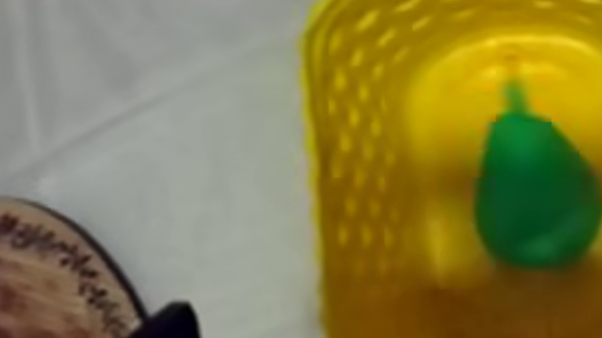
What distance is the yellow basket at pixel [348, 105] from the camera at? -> 31.9 cm
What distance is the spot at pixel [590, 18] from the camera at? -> 32.9 cm
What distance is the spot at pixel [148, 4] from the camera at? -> 44.5 cm
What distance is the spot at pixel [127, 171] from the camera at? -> 42.9 cm
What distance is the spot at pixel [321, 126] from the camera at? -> 28.8 cm
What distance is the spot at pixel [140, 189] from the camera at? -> 42.4 cm
